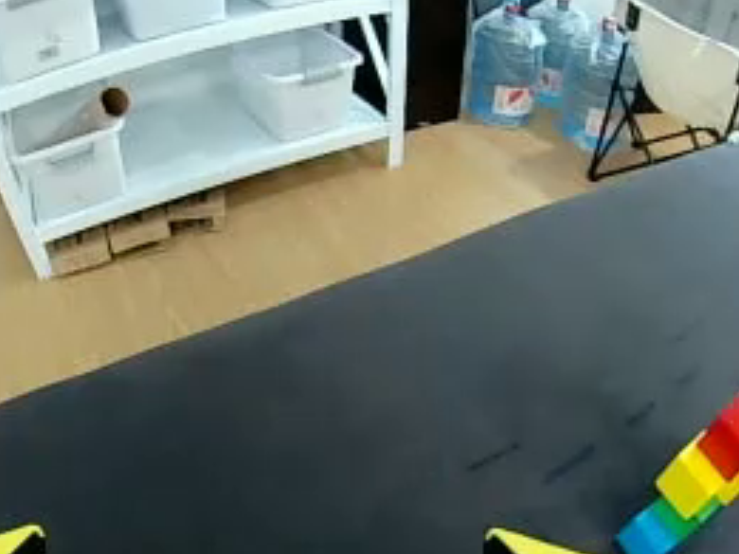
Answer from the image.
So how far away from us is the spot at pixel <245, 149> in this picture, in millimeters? Around 1645 mm.
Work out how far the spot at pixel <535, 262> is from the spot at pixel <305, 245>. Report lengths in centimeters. Around 114.8 cm.
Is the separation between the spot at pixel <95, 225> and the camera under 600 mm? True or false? False.
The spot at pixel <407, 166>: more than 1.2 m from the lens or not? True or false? True.
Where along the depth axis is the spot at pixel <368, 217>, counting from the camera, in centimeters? Around 170.2 cm.
